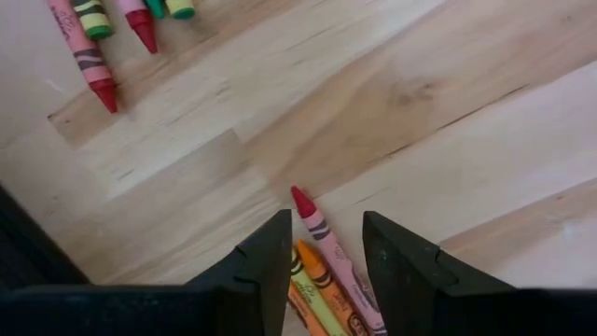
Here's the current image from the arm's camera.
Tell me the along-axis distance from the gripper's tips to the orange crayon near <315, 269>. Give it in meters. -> 0.014 meters
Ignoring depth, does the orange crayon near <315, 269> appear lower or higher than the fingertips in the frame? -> Lower
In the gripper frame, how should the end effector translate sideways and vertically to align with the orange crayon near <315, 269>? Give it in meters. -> Left: 0.004 meters; down: 0.031 meters
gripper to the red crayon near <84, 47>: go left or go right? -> Left
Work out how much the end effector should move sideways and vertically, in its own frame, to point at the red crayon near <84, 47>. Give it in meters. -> Left: 0.091 meters; up: 0.061 meters
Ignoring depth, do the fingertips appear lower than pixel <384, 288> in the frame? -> No
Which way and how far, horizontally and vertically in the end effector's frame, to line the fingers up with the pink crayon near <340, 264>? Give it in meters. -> Right: 0.007 meters; down: 0.029 meters
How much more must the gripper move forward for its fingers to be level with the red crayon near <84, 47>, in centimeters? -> 2.3 centimeters
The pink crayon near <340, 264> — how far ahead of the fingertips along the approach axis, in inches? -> 0.6 inches
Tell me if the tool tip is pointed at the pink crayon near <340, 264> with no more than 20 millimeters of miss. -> No
